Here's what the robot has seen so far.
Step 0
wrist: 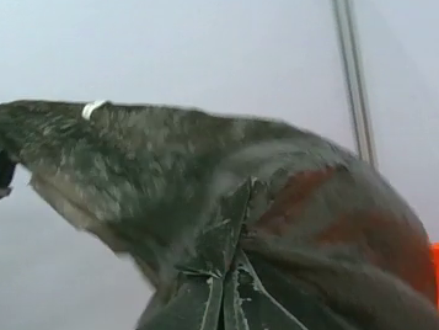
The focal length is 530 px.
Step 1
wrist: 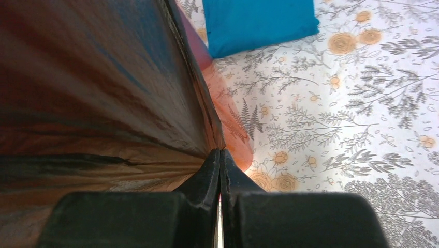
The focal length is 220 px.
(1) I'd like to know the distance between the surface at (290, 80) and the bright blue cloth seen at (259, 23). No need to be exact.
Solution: Around 12 cm.
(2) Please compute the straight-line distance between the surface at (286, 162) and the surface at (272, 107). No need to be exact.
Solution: Approximately 9 cm.
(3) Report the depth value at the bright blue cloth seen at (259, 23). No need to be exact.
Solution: It's about 39 cm away.
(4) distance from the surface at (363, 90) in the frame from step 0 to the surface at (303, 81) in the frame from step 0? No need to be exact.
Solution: Around 13 cm, point to point.
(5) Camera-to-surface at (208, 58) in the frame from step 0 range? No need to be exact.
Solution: Close to 96 cm.
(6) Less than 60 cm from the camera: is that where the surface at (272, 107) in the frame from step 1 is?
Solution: yes
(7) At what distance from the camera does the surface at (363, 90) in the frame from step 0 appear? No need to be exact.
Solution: Depth: 108 cm.
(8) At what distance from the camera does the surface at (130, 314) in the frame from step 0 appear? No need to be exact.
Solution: It's about 95 cm away.
